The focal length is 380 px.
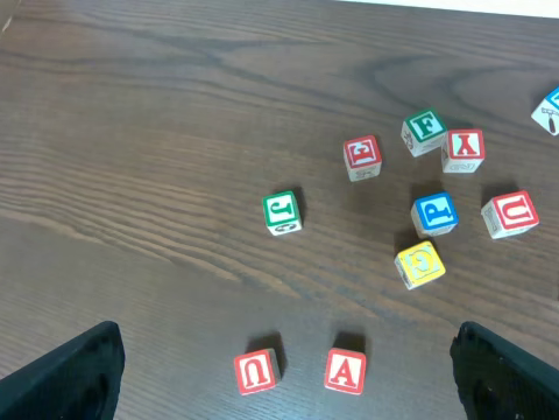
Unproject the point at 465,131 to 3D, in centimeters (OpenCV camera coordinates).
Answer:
(17.1, -7.2, 34.4)

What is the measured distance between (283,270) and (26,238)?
0.300 metres

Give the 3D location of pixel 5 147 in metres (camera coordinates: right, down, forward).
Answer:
(-0.347, -0.079, 0.479)

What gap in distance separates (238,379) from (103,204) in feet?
0.811

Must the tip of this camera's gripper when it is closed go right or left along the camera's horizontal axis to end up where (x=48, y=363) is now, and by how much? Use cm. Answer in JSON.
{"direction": "left", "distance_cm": 4.6}

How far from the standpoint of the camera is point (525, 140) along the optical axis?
362mm

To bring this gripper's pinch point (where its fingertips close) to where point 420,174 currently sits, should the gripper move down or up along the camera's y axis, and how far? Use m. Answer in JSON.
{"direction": "up", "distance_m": 0.069}

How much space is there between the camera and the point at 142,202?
0.418 m

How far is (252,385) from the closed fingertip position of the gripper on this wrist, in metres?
0.243

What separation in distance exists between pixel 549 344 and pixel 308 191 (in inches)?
9.71

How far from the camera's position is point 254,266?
0.372m

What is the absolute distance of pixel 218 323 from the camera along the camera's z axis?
14.22 inches

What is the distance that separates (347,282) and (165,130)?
0.269 m

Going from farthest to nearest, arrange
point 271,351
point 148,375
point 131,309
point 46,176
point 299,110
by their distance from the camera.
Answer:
1. point 46,176
2. point 299,110
3. point 131,309
4. point 148,375
5. point 271,351

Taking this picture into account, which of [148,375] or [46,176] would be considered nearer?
[148,375]

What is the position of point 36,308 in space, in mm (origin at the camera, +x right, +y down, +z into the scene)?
(-257, 104, 400)

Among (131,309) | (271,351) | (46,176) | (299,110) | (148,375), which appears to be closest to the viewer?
(271,351)

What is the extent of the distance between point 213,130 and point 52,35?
30.3 centimetres

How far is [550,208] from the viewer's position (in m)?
0.339

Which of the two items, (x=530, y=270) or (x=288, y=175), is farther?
(x=288, y=175)

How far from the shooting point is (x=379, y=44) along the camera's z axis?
42.6 centimetres

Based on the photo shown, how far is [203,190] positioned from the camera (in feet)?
1.342

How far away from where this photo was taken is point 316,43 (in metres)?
0.443

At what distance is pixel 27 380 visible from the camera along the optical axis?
68 millimetres

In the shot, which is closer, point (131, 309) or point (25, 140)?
point (131, 309)

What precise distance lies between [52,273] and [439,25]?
507 mm

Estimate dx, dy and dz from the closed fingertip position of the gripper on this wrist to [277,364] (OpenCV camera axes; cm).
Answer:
(-0.2, 10.2, 23.8)
